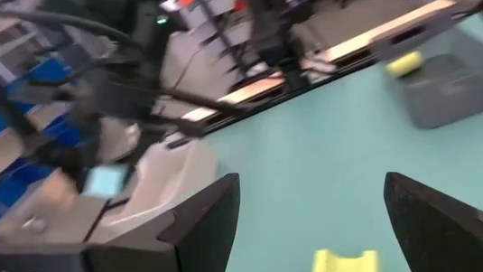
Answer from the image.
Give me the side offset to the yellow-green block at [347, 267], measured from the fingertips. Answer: 2.1 inches right
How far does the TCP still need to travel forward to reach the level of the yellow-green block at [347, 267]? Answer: 5.2 inches
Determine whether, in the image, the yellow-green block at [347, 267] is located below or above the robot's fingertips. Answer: below
